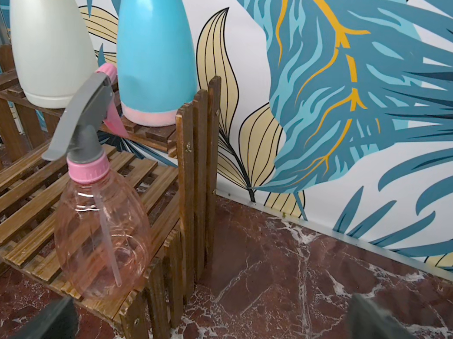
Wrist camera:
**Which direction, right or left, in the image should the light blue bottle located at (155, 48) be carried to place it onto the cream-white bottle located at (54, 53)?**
Left

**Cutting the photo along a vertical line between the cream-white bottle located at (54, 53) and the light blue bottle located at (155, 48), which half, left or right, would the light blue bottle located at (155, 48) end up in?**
Right

